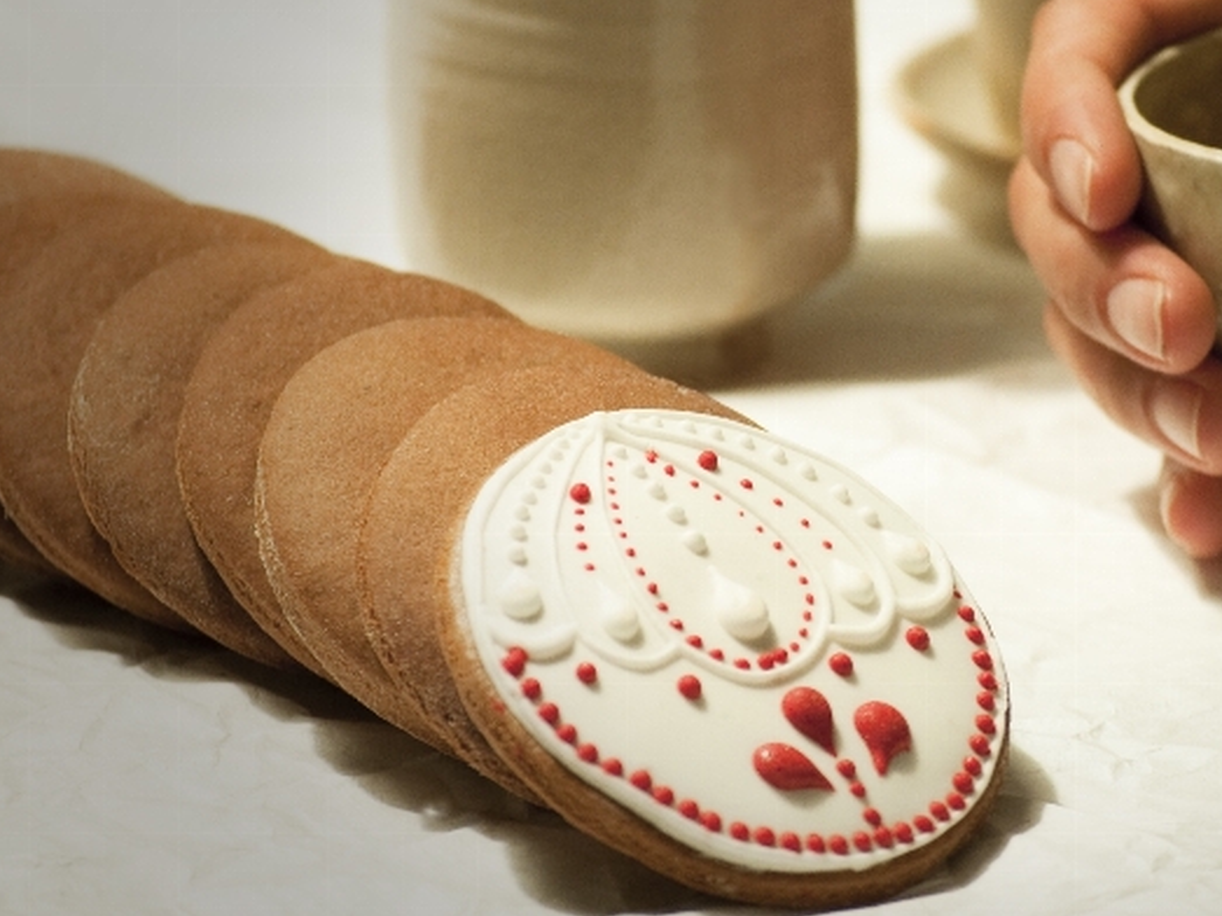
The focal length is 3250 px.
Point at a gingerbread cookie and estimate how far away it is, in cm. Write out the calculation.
Position in the image: (727, 660)
Endpoints: (470, 505), (980, 814)
Size in pixels = √((980 - 470)² + (814 - 505)²) = 596 px
Real size ≈ 7.2 cm
Distance = focal length · real size / size in pixels = 3250 · 7.2 / 596 = 39.3 cm
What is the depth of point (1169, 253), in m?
0.435
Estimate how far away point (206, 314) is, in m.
0.446
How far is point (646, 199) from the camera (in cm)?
47.9
